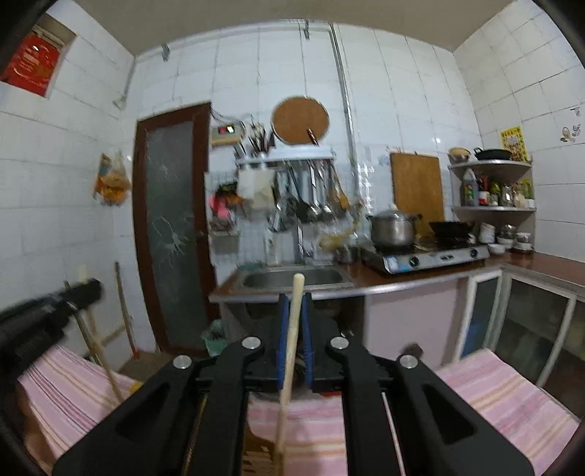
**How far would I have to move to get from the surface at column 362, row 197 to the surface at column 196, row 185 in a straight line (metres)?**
~1.06 m

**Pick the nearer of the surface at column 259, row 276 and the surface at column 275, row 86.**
The surface at column 259, row 276

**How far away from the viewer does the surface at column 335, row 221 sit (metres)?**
~1.34 m

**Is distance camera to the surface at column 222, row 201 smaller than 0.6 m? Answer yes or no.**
No

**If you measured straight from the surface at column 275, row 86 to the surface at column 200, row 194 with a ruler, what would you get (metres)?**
~0.89 m

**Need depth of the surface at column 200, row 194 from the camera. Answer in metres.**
~1.35 m

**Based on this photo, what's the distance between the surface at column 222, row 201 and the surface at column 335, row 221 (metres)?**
~0.70 m

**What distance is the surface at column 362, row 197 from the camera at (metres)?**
~1.34 m

